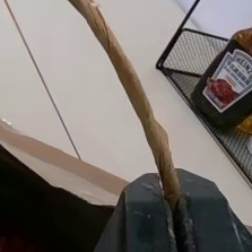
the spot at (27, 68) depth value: 0.44 m
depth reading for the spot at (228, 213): 0.07 m
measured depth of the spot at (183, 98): 0.56 m
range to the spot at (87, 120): 0.42 m
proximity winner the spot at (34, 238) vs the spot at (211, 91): The spot at (34, 238)
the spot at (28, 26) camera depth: 0.51 m
